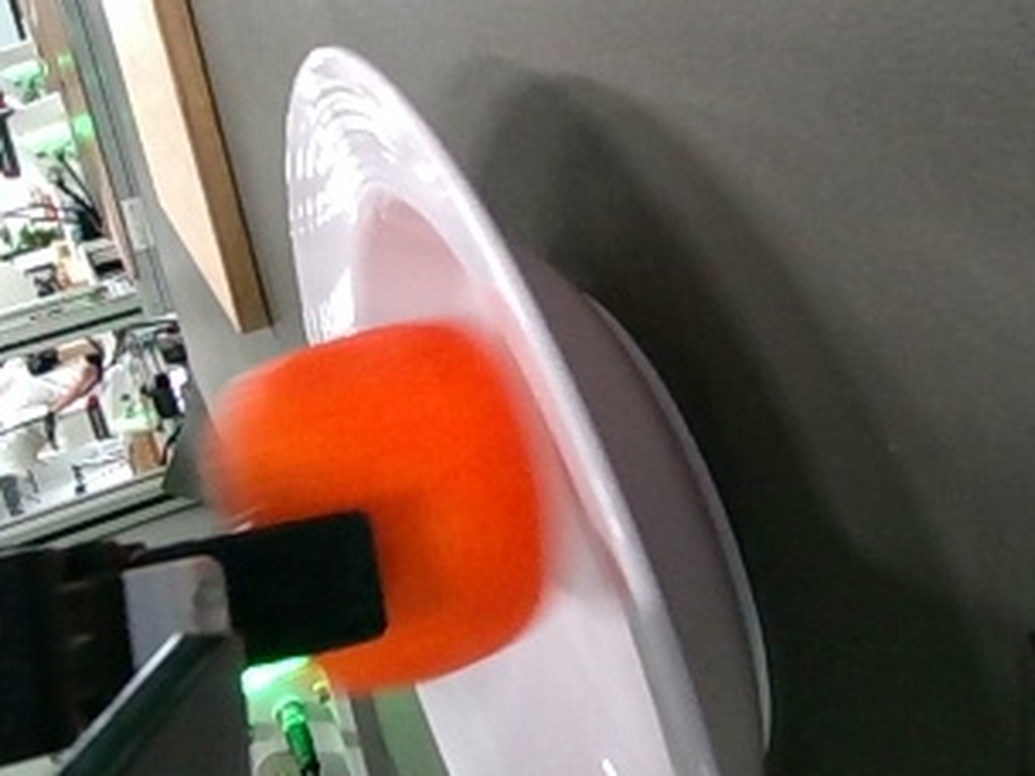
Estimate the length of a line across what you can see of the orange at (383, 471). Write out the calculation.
Physical span ≈ 6.5 cm
Opposite edges: (321, 346), (479, 663)
Apparent span = √((479 - 321)² + (663 - 346)²) = 354 px
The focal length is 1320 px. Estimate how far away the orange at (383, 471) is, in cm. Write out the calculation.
Distance = focal length · physical span / apparent span = 1320 · 6.5 / 354 = 24.2 cm
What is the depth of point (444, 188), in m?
0.186
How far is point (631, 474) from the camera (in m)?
0.194
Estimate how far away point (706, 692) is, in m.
0.183
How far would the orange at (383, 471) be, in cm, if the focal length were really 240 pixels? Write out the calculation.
Distance = focal length · physical span / apparent span = 240 · 6.5 / 354 = 4.4 cm
